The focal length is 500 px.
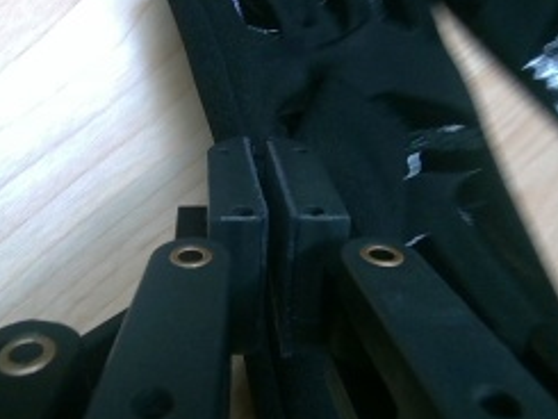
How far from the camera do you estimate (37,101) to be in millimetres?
118

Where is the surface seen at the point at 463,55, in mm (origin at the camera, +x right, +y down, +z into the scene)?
(66, -56, 184)

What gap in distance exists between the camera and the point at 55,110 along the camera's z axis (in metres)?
0.119

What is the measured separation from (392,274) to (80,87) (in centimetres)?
9.4

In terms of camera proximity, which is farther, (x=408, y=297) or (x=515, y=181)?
(x=515, y=181)

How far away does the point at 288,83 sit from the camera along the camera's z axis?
13.9 cm

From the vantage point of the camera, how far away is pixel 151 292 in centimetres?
6.7

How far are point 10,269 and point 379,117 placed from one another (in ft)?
0.358

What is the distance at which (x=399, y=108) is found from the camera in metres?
0.158

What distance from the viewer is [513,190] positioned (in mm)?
169

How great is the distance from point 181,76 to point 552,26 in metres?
0.147

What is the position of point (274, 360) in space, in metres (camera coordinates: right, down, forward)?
(-0.001, 0.030, 0.099)

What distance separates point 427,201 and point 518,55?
0.082 meters

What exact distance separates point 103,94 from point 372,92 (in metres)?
0.080

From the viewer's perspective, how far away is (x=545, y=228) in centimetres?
17.0

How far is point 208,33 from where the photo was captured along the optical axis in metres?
0.127

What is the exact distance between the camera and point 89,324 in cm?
10.7

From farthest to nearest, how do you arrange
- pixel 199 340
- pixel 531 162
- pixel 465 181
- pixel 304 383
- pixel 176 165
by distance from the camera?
pixel 531 162
pixel 465 181
pixel 176 165
pixel 304 383
pixel 199 340

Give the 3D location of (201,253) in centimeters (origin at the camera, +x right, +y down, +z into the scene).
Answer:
(-1.2, 0.7, 7.8)

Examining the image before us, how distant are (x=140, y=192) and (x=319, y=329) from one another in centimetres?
5.8

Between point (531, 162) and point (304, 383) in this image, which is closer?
point (304, 383)

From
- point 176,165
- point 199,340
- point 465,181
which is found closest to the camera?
point 199,340

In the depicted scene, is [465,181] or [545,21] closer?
[465,181]
